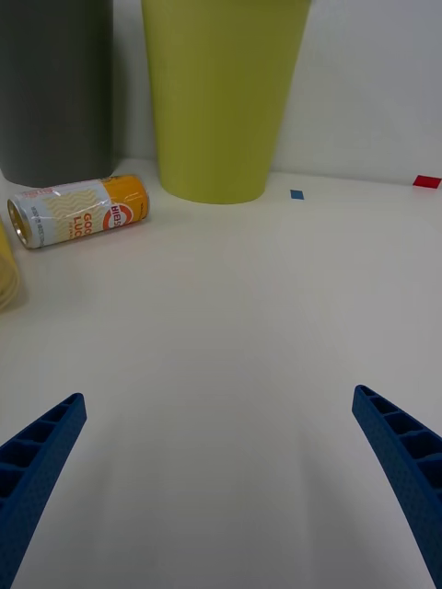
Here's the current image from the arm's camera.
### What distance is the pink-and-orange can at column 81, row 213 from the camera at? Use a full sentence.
The depth of the pink-and-orange can at column 81, row 213 is 14 in.

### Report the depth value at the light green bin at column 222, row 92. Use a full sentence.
From the lens, the light green bin at column 222, row 92 is about 16 in away.

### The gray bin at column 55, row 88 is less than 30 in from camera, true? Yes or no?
Yes

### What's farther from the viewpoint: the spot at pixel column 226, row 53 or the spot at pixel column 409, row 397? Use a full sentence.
Between the spot at pixel column 226, row 53 and the spot at pixel column 409, row 397, the object deeper in the scene is the spot at pixel column 226, row 53.

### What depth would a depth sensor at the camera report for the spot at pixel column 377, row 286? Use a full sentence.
The distance between the lens and the spot at pixel column 377, row 286 is 14 in.

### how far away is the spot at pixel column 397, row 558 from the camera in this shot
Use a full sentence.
From the viewpoint of this photo, the spot at pixel column 397, row 558 is 6 in away.

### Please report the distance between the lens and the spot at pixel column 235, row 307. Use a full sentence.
The spot at pixel column 235, row 307 sits 12 in from the camera.

